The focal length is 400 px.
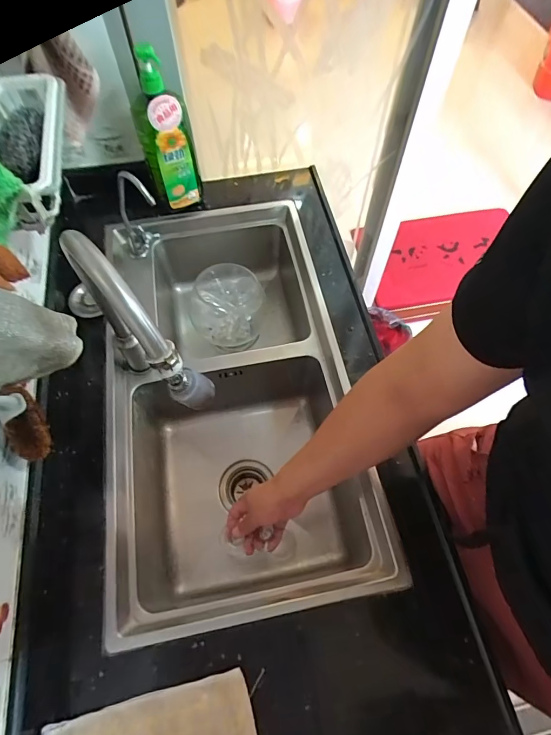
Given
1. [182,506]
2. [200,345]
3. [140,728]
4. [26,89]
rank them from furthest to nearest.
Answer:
1. [200,345]
2. [182,506]
3. [26,89]
4. [140,728]

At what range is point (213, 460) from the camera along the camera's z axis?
0.822 m

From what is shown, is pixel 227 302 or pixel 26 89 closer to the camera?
pixel 26 89

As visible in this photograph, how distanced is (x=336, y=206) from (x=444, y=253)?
0.902 m

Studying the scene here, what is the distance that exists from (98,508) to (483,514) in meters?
0.523

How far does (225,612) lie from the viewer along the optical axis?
0.530 meters

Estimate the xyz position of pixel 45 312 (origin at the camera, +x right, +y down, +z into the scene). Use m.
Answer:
(-0.289, -0.070, 0.508)

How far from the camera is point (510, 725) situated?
46.0 cm

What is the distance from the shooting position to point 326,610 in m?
0.520

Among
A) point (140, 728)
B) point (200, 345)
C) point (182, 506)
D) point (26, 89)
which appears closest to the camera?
point (140, 728)

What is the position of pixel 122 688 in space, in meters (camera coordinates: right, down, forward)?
(-0.182, 0.383, 0.484)

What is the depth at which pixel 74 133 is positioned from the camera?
2.394 ft

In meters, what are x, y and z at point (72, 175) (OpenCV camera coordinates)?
(-0.406, -0.383, 0.809)

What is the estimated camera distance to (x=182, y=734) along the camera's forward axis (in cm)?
45.6

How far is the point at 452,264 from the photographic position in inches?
68.67

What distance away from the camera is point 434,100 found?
0.842 meters

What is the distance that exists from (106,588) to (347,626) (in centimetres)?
32.0

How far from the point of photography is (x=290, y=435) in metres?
0.840

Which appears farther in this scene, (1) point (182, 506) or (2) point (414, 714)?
(1) point (182, 506)

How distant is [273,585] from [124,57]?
0.912 metres

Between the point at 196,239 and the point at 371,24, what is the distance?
1.731 feet

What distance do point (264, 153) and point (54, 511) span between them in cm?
90.3

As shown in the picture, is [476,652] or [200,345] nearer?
[476,652]
